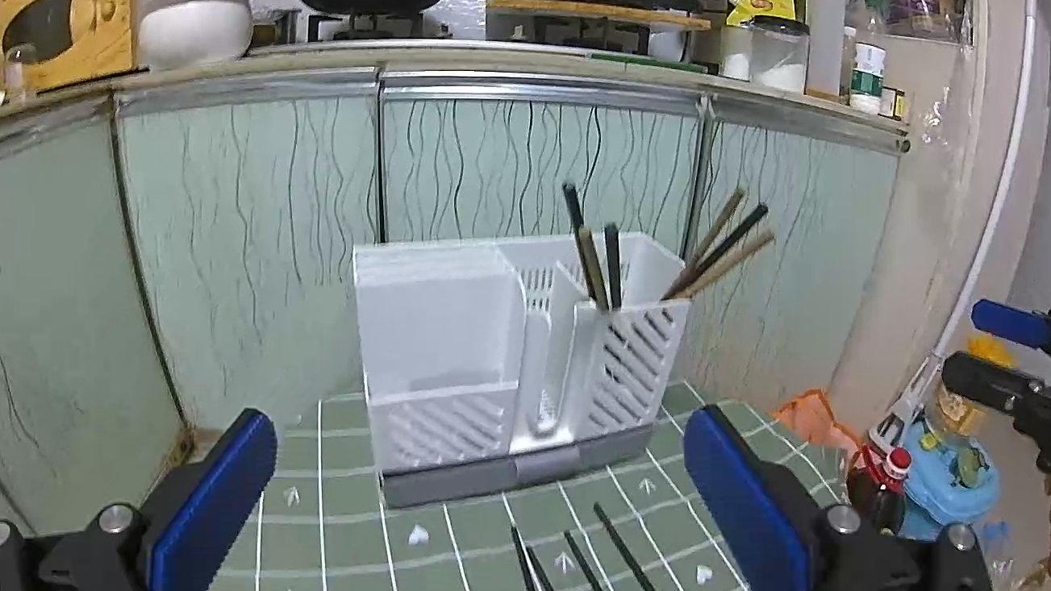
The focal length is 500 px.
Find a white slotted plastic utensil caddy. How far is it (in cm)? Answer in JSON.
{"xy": [488, 354], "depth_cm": 33.4}
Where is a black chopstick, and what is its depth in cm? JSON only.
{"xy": [636, 568], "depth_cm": 30.2}
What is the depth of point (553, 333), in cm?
33.2
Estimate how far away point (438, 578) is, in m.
0.30
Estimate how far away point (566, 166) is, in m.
0.66
